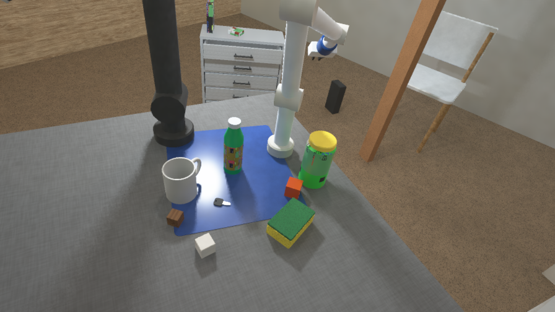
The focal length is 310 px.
Question: Camera-to-point at (282,109) range?
(A) 16cm (B) 36cm (C) 79cm (D) 173cm
Answer: C

Question: What is the depth value of the point at (235,43)?
(A) 117cm (B) 213cm
Answer: B

Question: Is the cube at (205,245) or the key at (220,202) the nearer one?
(A) the key (B) the cube
Answer: B

Question: At what distance from the camera does the bottle at (233,147) appear?
(A) 74cm (B) 43cm
Answer: A

Question: dist the cube at (205,245) to the bottle at (233,147)?
(A) 24cm (B) 5cm (C) 11cm
Answer: A

Question: Is the camera more than 140cm away from the point at (226,254)?
(A) No (B) Yes
Answer: A

